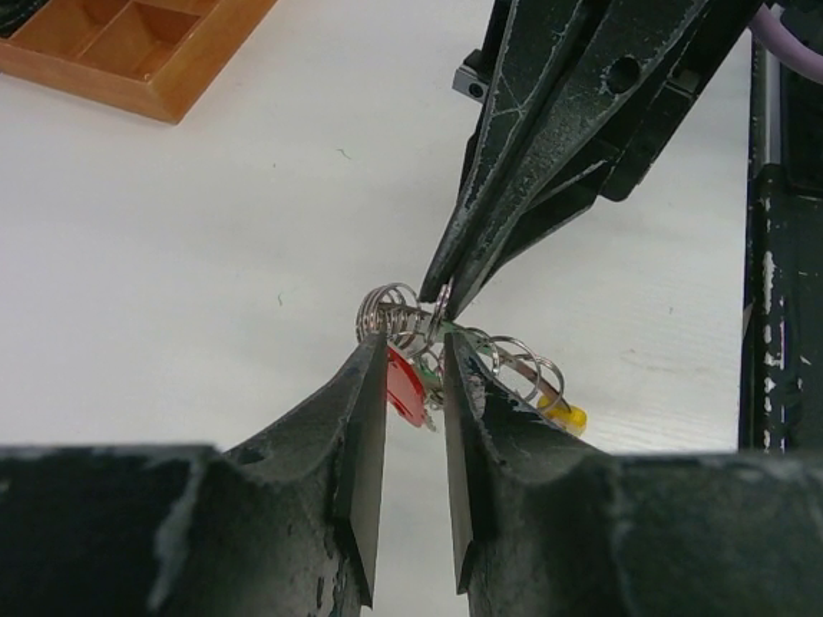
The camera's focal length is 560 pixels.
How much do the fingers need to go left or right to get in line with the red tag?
0.1 inches to the left.
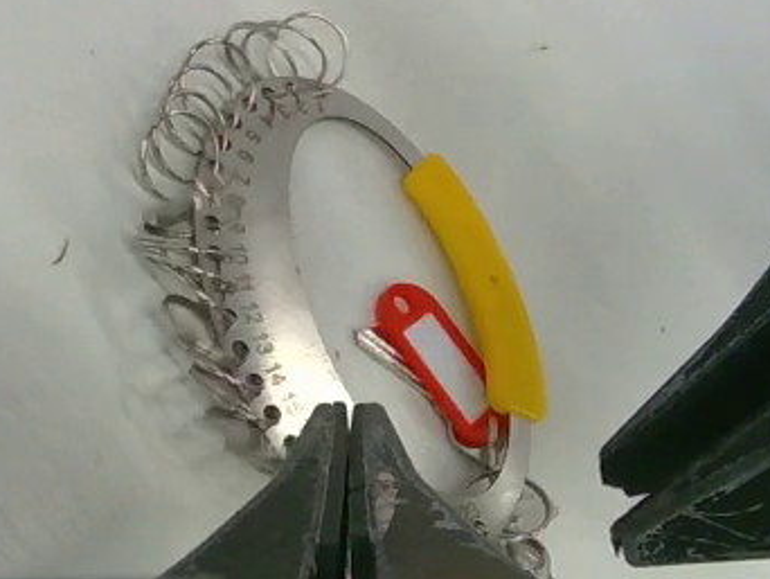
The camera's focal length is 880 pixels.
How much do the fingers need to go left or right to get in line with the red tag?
0.6 inches to the right.
